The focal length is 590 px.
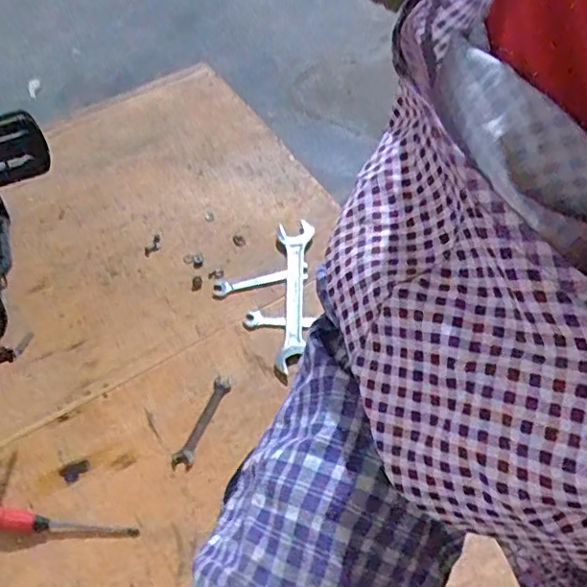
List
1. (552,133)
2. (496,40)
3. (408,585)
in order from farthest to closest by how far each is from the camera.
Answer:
(408,585)
(496,40)
(552,133)

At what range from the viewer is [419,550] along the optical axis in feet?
0.865

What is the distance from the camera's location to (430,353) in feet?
0.757

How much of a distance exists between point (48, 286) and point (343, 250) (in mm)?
823

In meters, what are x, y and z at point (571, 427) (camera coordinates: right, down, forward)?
(0.090, 0.043, 0.191)

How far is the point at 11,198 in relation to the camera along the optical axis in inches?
41.54

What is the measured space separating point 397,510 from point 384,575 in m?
0.029

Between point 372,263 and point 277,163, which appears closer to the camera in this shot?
point 372,263

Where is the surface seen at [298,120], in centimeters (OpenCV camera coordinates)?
(1.1, -36.3, 123.9)

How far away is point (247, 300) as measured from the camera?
96.7 centimetres

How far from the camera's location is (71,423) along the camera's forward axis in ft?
2.834

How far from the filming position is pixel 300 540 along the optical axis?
0.248 m

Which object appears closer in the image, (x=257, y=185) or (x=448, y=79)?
(x=448, y=79)

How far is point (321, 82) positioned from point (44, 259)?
0.720m

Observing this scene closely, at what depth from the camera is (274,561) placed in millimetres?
250

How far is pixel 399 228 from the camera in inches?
10.71

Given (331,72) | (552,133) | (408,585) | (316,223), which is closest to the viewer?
(552,133)

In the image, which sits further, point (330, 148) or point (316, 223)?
point (330, 148)

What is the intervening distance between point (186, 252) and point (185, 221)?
7.1 cm

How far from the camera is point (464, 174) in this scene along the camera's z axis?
0.748ft

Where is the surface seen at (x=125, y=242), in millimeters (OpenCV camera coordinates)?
(-303, -92, 1065)

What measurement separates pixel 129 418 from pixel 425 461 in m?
0.715

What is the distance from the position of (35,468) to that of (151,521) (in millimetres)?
184
